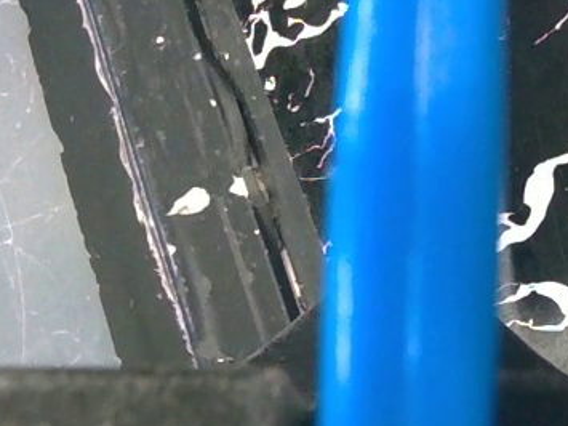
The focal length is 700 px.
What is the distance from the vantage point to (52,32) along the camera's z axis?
0.441 metres

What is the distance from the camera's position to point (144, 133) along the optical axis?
399 millimetres

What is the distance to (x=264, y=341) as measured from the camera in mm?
356

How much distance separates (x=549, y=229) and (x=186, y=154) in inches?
7.84

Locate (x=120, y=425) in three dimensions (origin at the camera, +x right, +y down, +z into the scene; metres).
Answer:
(-0.007, 0.010, 0.036)

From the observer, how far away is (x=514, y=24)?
0.267 metres

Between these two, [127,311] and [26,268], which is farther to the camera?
[26,268]

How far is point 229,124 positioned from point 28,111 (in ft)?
0.521

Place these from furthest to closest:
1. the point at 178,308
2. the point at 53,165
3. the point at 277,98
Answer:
the point at 53,165
the point at 178,308
the point at 277,98

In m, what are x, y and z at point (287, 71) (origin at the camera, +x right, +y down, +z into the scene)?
(0.002, -0.069, 0.337)

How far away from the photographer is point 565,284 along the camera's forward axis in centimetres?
26.0

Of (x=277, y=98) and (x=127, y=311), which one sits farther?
(x=127, y=311)

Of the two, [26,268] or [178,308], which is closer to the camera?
[178,308]

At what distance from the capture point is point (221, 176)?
0.369 metres

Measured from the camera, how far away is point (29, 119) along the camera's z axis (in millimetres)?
456

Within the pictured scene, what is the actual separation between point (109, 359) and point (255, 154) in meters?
0.151

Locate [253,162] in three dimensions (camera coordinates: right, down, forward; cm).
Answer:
(-1.4, -2.6, 35.7)

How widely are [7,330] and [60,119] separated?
139 millimetres

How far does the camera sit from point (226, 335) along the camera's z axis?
369 millimetres

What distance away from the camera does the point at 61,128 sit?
0.438 m

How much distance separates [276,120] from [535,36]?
13.3 cm

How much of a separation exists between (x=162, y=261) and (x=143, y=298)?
2.5 centimetres

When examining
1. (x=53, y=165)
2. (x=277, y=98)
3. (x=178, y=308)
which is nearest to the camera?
(x=277, y=98)
